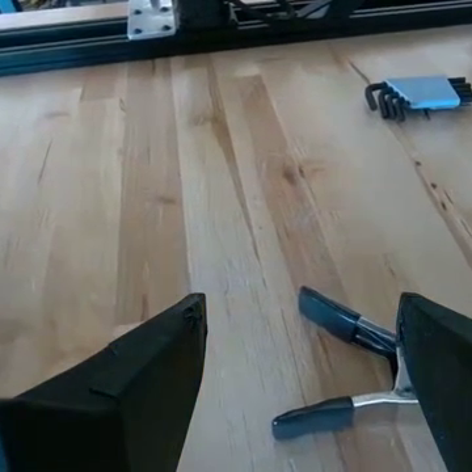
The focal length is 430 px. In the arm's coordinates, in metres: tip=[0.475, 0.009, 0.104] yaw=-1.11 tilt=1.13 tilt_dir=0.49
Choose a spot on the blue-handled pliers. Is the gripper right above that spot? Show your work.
Blue-handled pliers: at (317, 418)
Spot straight below the gripper: (307, 457)
Error right in the image ≈ 0.005 m
Error up in the image ≈ 0.012 m
Image right, in the arm's axes = (cos(yaw), sin(yaw)) = (cos(-1.11), sin(-1.11)) = (0.445, -0.896)
Image up, in the arm's axes = (-sin(yaw), cos(yaw)) = (0.896, 0.445)
Move = error right · image right + error up · image up = 0.005 · (0.445, -0.896) + 0.012 · (0.896, 0.445) = (0.013, 0.001) m
New position = tip + move = (0.475, 0.009) + (0.013, 0.001) = (0.488, 0.010) m
Distance to move = √(0.013² + 0.001²) = 0.013 m
Lined up (within 0.02 m)? 0.013 < 0.02, so yes
